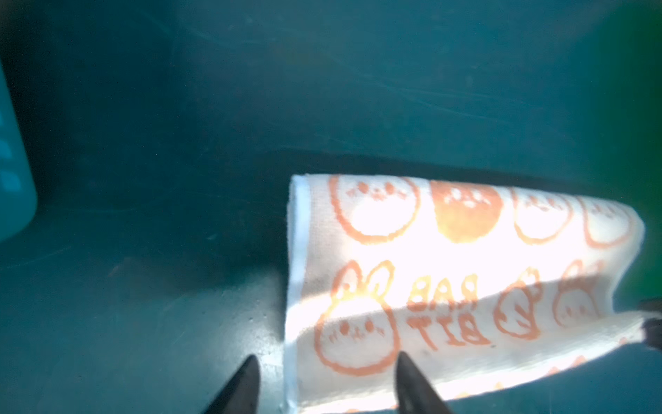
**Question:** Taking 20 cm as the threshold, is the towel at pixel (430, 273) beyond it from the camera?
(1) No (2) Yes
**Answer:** 1

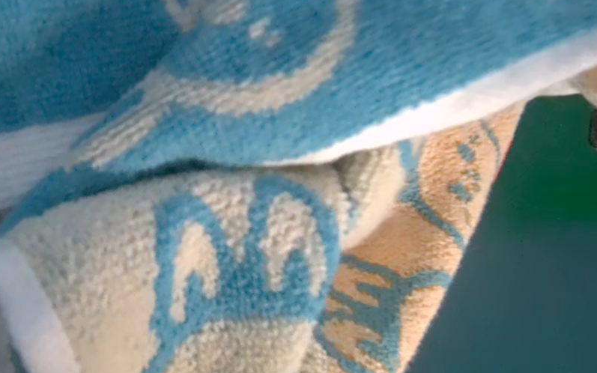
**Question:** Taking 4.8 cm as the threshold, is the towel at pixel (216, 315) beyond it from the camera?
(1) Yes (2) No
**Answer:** 1

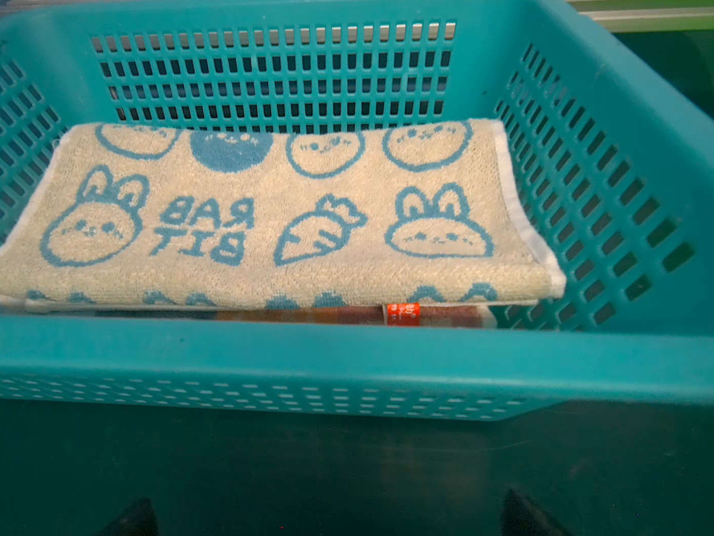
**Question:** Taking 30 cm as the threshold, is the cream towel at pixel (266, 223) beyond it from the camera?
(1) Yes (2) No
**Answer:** 2

